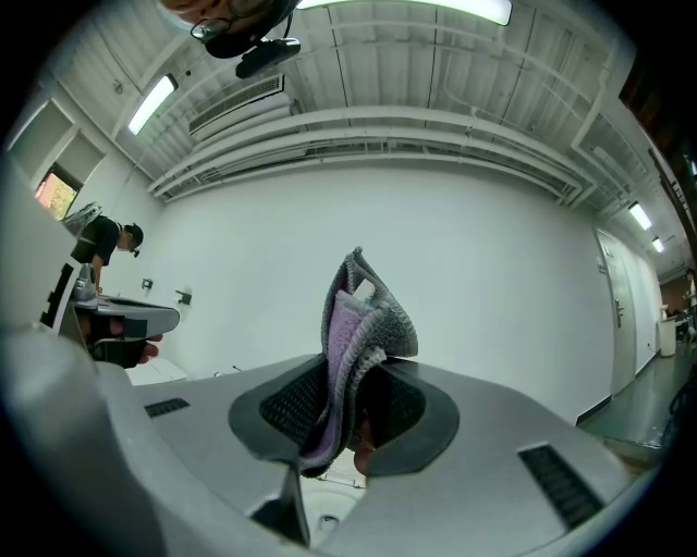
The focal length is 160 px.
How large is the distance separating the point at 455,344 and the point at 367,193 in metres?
1.24

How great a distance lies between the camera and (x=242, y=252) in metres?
1.20

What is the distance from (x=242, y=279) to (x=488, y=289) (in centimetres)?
172.4

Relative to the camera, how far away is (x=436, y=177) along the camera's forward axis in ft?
4.04

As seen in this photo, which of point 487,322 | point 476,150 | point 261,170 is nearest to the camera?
point 487,322

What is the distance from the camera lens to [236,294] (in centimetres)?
108.1

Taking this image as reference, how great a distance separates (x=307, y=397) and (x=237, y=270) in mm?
1377

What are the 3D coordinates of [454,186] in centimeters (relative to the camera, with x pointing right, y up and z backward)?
(90.9, 75.7, -117.9)

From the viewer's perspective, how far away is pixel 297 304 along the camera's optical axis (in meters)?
1.00

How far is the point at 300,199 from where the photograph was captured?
1.32 m

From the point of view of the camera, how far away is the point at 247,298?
1.05 metres

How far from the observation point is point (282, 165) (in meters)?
1.40

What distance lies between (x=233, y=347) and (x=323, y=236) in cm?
101.3

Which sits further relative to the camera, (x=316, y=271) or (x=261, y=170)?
(x=261, y=170)

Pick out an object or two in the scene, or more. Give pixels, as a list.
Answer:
- folded cloth (359, 314)

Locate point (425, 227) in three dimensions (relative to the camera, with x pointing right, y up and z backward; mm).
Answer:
(535, 326, -1076)

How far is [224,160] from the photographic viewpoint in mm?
1290

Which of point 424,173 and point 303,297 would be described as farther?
point 424,173
